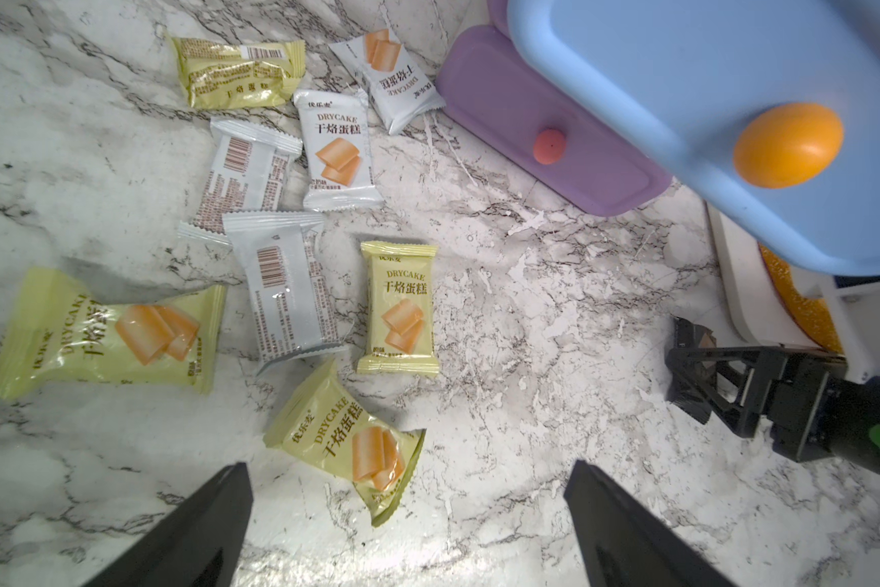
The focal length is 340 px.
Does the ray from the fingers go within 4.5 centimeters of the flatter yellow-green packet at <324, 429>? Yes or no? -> No
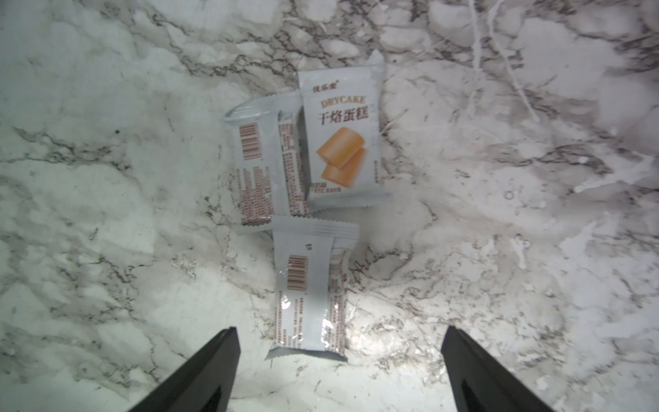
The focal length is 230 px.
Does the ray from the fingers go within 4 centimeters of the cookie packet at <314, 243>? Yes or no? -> Yes
